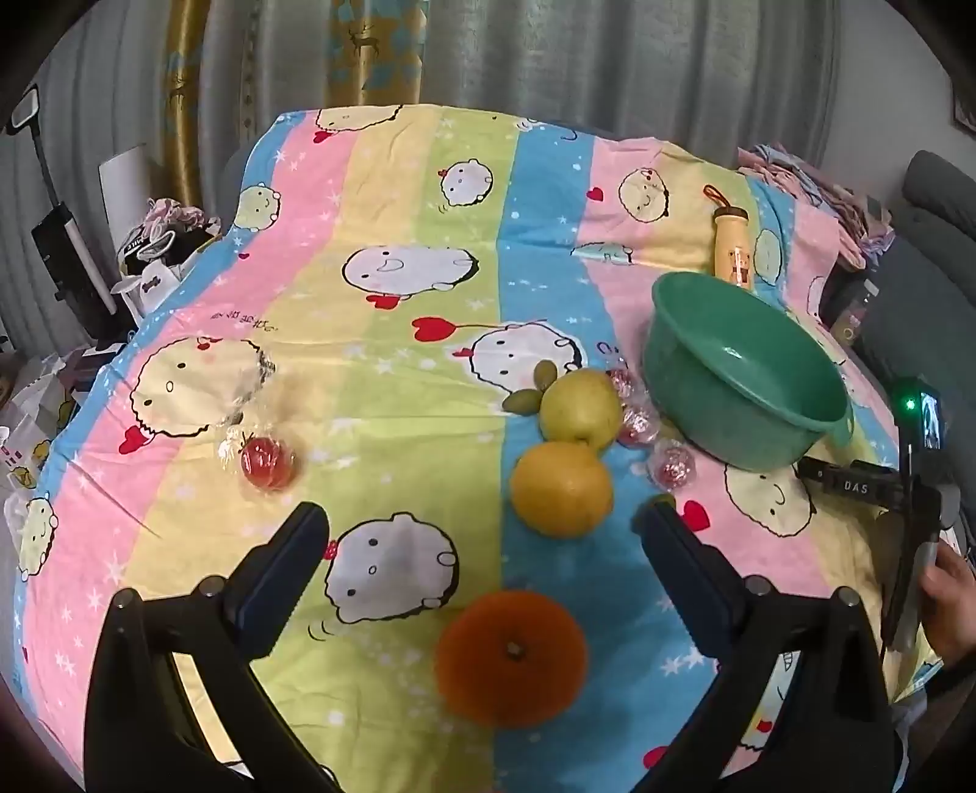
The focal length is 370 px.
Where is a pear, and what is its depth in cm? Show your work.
Position in the image: (579, 405)
Opposite edges: (542, 397), (623, 418)
Span in the image = √((623 − 542)² + (418 − 397)²) = 84 px
Physical span ≈ 5.3 cm
Depth = focal length × physical span / span in the image = 370 × 5.3 / 84 = 23.3 cm
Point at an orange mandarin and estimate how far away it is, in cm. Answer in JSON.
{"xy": [511, 657], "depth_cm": 11.5}
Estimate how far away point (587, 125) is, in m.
0.756
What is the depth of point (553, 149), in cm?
47.5
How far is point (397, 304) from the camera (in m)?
0.366
